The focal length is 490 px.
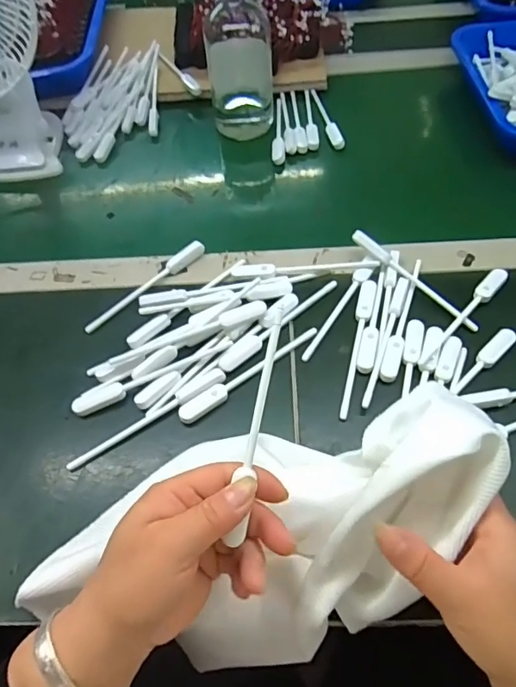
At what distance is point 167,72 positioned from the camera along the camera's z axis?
0.695 meters

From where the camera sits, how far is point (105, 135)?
64.3 cm

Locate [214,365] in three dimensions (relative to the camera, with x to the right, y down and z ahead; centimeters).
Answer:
(-3.7, 1.9, 42.6)

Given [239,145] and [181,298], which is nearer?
[181,298]

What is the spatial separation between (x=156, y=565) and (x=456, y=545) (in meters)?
0.166

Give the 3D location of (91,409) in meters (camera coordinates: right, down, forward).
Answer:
(-0.139, 0.055, 0.410)

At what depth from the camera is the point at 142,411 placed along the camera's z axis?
0.407 m

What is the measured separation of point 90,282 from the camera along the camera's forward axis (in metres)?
0.501

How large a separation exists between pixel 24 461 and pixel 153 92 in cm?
53.0

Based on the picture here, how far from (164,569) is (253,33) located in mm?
559

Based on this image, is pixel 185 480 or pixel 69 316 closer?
pixel 185 480

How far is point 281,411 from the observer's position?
407mm

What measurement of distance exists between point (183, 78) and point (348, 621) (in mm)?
679

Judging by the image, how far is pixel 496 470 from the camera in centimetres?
26.9

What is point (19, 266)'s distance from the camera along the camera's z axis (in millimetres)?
524

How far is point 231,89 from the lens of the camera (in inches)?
24.02

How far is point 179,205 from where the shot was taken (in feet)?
1.841

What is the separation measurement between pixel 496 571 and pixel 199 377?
0.255 metres

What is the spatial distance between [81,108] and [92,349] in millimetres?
401

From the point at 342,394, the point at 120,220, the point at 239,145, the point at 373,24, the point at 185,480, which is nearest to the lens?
the point at 185,480

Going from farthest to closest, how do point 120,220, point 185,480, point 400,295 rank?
point 120,220
point 400,295
point 185,480

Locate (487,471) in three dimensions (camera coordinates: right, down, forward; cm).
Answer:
(12.7, 7.1, 27.2)

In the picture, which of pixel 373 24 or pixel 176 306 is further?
pixel 373 24
